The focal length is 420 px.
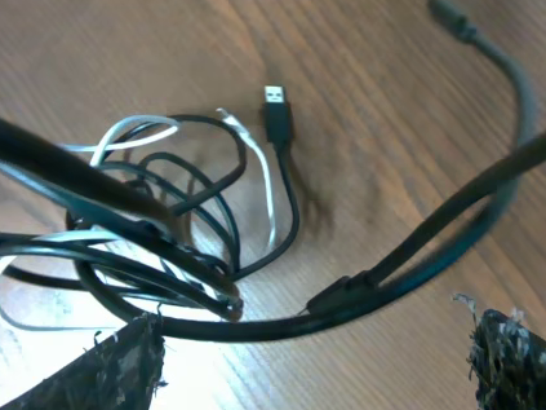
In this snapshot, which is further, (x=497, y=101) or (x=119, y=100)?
(x=119, y=100)

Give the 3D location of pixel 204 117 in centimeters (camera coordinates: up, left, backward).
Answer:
(6.2, 4.8, -30.2)

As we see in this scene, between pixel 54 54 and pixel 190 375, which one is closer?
pixel 190 375

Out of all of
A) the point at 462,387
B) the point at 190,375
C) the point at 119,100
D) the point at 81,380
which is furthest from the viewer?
the point at 119,100

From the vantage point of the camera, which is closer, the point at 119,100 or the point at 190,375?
the point at 190,375

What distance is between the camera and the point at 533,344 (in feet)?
0.243

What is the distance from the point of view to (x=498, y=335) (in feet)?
0.273

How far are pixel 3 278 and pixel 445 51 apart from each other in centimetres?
35.3

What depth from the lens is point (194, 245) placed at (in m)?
0.295

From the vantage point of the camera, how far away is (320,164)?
0.288 metres

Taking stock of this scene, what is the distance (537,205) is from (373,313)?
5.19 inches

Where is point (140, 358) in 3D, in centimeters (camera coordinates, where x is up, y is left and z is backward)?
(-3.2, 2.8, -9.0)

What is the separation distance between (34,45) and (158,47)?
95 millimetres

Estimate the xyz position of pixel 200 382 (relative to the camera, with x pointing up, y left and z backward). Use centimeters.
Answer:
(-12.0, 4.8, -29.0)

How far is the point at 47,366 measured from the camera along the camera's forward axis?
306 millimetres

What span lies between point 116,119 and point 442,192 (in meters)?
0.235

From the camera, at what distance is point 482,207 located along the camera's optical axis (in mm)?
269

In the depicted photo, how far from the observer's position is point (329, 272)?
282 millimetres

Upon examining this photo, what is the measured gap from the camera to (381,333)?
10.81 inches

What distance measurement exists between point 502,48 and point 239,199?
210 mm

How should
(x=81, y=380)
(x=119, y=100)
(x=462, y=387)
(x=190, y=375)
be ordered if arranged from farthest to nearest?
(x=119, y=100) > (x=190, y=375) > (x=462, y=387) > (x=81, y=380)

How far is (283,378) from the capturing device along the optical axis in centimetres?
28.2

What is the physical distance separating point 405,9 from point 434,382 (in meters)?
0.255
